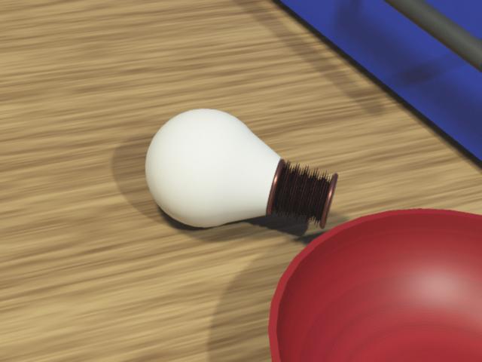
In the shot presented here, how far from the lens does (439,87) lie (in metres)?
0.569

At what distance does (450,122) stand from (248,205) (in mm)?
136

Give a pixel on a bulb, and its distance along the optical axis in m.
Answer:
(228, 174), 0.479 m

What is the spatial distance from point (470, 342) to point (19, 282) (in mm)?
187

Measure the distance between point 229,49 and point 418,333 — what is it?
21.5 cm

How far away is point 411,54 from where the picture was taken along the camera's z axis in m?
0.577

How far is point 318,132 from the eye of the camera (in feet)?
1.889

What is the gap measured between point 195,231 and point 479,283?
0.125 meters

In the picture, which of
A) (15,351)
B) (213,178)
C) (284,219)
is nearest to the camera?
(15,351)

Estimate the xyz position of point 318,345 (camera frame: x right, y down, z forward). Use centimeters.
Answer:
(3.0, 6.4, 44.9)

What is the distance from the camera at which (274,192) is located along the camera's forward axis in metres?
0.487

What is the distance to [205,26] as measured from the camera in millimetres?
636

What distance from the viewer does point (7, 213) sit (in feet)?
1.645

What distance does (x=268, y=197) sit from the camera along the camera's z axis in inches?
19.22

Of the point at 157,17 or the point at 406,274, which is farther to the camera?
the point at 157,17

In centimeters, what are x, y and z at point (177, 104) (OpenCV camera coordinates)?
(-3.2, -3.8, 57.8)

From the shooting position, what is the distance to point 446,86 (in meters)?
0.565

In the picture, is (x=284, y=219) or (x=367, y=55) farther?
(x=367, y=55)
